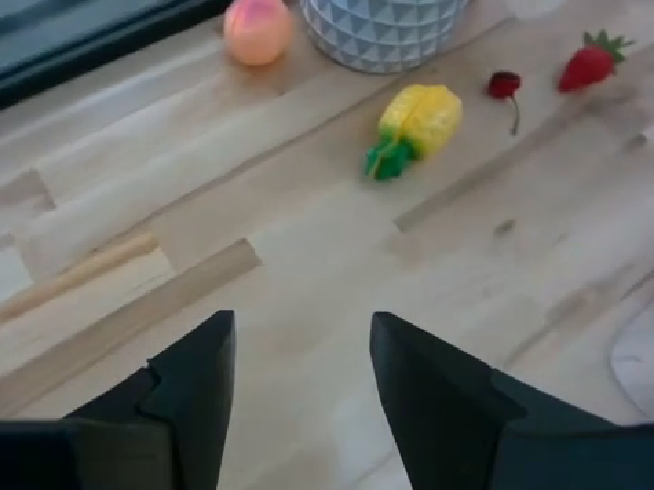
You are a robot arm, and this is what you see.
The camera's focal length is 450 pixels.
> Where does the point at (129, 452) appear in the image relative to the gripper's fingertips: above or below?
Below
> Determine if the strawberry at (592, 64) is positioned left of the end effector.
No
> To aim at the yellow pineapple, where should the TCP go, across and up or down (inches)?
3.7 to the right and 1.5 up
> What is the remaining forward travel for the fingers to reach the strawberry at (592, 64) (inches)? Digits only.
10.9
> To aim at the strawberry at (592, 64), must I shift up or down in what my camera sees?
up
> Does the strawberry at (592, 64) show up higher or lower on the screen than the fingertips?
Higher
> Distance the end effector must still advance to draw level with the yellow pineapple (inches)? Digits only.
8.6
